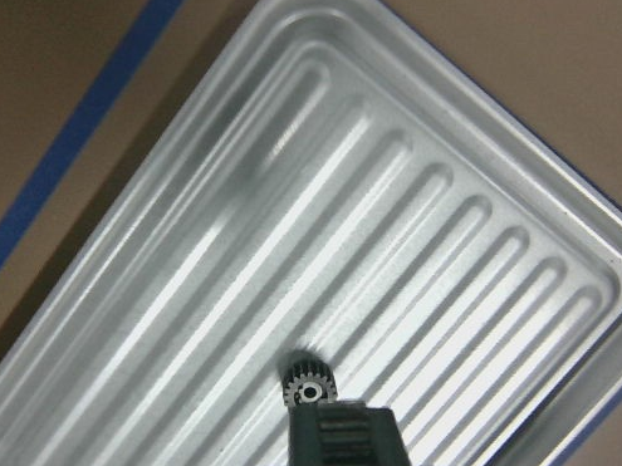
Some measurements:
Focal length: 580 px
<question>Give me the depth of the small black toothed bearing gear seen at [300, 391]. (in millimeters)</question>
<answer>Roughly 227 mm from the viewpoint.</answer>
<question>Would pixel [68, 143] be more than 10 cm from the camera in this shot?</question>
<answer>Yes.</answer>
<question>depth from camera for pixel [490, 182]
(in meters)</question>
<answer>Somewhere near 0.224 m.</answer>
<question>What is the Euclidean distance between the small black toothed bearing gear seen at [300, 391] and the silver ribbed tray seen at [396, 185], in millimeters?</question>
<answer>Around 88 mm.</answer>
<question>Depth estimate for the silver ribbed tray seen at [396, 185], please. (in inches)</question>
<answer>The camera is 8.7 in from the silver ribbed tray seen at [396, 185].</answer>
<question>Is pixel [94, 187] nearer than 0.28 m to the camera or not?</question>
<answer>Yes.</answer>
